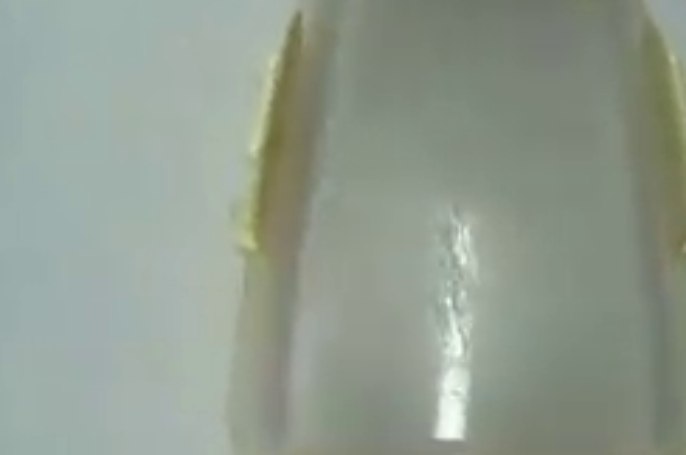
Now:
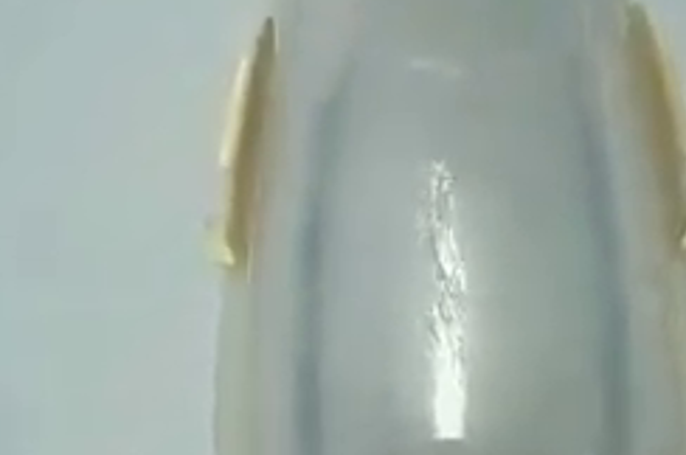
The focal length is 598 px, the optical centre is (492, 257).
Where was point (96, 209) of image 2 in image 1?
out of view
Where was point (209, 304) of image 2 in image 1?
out of view
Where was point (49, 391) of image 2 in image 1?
out of view
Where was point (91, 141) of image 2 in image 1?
out of view
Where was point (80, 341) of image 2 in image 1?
out of view
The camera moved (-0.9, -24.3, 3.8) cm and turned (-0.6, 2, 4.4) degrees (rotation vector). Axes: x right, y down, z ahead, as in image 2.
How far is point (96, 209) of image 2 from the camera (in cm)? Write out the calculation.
In image 1: out of view, so can't triangulate
Estimated depth ≈ 20.6 cm
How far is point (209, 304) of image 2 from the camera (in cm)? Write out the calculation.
In image 1: out of view, so can't triangulate
Estimated depth ≈ 19.4 cm
